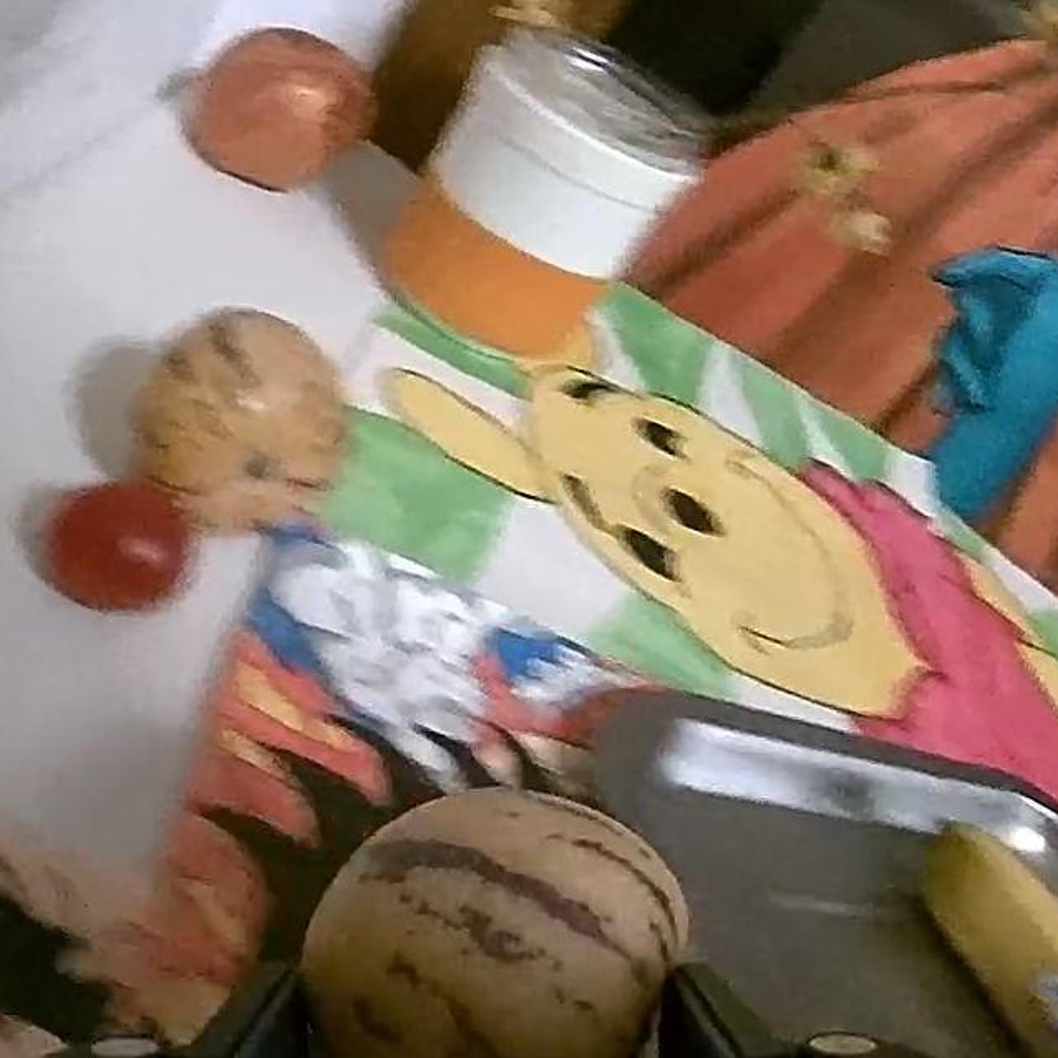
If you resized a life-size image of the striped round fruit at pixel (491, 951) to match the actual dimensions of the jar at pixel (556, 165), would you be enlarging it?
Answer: yes
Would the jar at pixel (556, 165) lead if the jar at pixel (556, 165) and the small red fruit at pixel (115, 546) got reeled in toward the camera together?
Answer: no
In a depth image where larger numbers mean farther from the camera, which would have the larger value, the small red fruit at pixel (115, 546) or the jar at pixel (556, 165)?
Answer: the jar
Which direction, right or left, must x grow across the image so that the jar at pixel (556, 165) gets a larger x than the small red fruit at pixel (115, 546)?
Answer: right
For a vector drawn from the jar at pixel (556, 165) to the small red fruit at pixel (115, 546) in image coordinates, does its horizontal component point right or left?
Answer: left
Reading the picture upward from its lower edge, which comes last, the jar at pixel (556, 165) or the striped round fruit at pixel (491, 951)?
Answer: the jar
